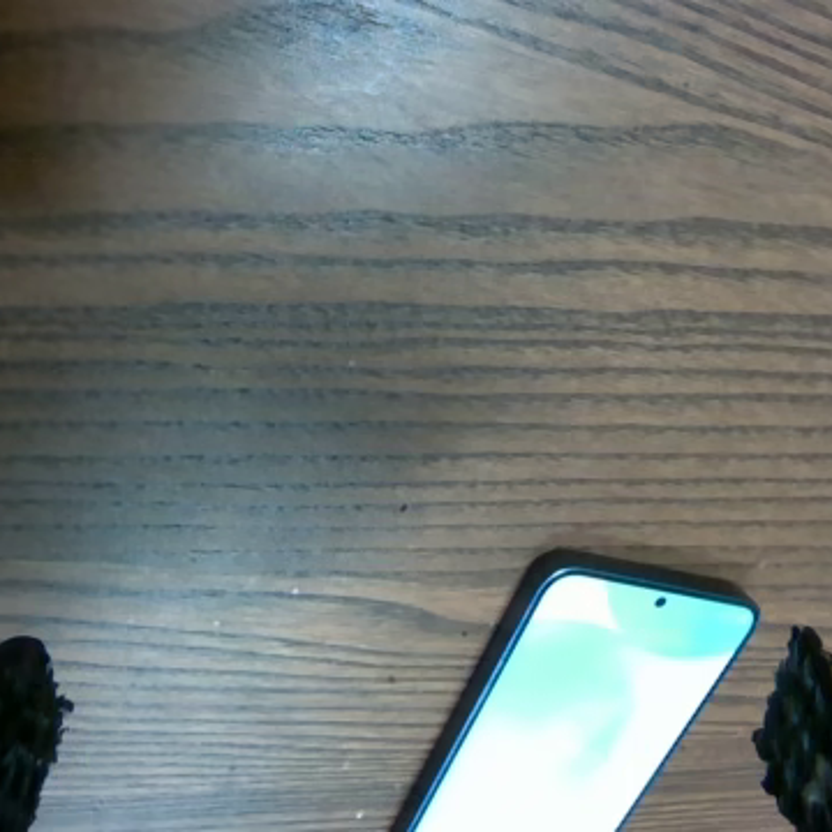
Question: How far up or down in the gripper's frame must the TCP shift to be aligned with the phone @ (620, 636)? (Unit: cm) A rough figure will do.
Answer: Down by 7 centimeters

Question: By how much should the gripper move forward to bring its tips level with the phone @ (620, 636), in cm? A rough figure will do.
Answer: Approximately 9 centimeters

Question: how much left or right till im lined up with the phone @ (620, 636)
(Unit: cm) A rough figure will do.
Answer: Right by 5 centimeters

